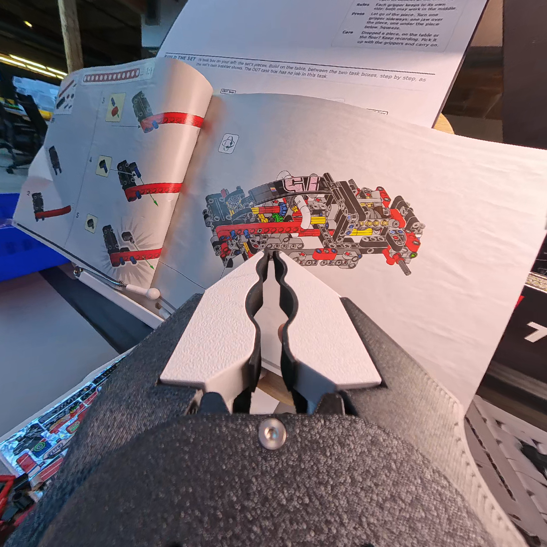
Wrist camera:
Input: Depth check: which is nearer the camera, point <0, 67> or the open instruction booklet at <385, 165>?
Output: It looks like the open instruction booklet at <385, 165> is nearer.
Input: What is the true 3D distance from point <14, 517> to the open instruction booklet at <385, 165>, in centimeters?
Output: About 39.4 cm, straight-line.
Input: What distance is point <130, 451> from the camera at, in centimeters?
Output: Close to 4.7 cm.
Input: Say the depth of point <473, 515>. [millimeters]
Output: Estimated at 40 mm.
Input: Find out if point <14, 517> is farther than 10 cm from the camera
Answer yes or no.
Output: yes
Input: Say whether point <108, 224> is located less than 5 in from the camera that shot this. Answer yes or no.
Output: no
